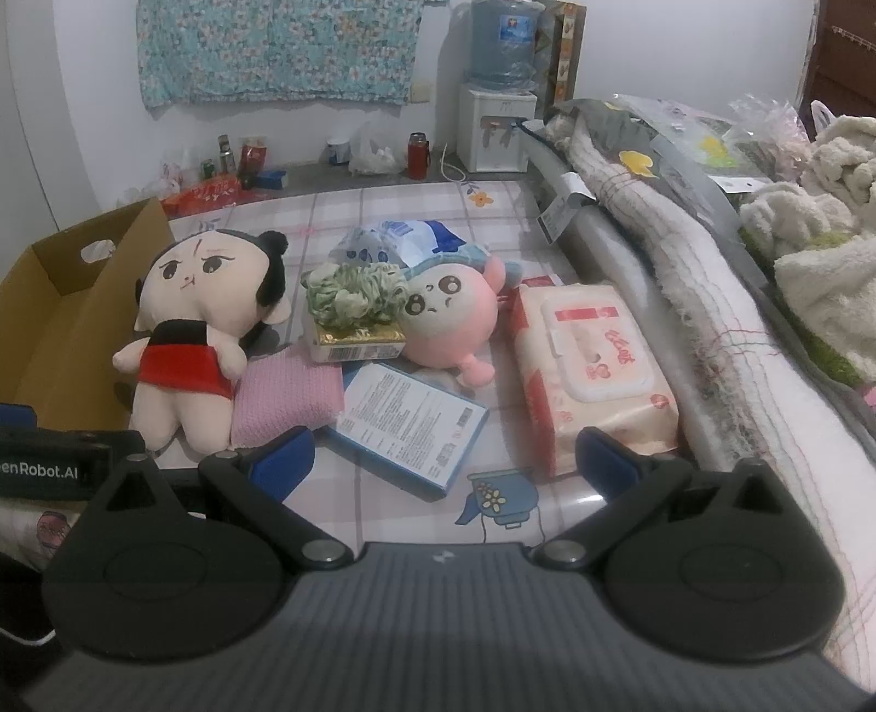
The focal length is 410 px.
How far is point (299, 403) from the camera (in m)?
0.292
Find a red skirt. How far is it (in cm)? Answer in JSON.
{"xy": [185, 367], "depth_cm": 28.8}
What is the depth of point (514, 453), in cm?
31.7
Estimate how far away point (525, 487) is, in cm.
29.3
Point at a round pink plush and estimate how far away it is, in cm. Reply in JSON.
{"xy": [454, 317], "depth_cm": 33.5}
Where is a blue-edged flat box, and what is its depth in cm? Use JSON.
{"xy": [405, 427], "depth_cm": 30.3}
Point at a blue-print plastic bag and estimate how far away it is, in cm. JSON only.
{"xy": [400, 241], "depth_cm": 38.2}
